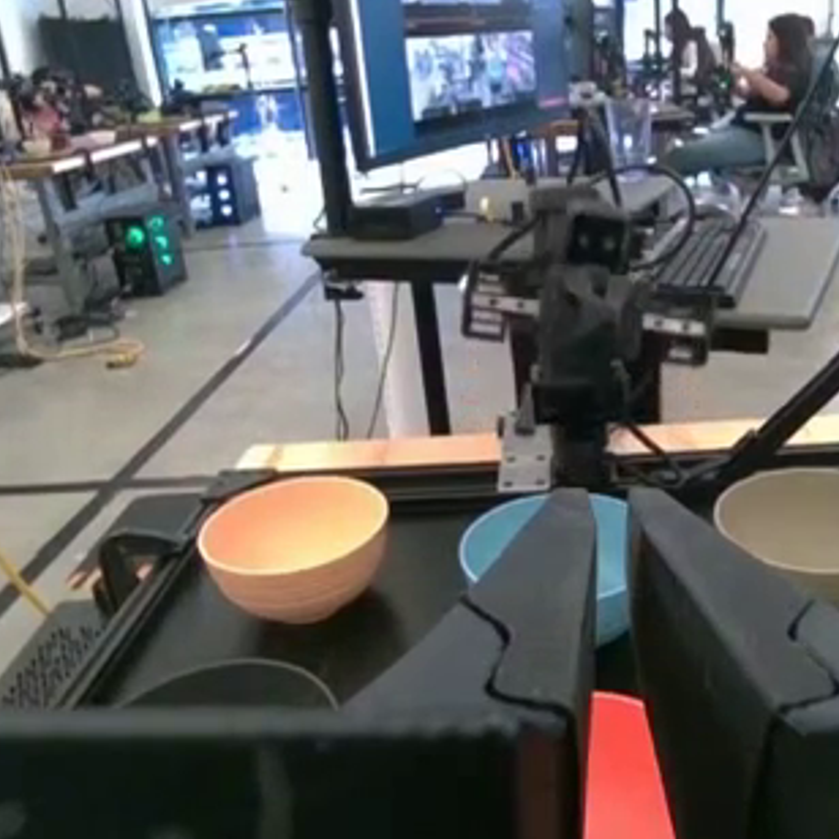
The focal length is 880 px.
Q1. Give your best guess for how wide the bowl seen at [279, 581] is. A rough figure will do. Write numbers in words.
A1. six inches

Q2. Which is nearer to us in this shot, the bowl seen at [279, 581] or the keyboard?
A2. the bowl

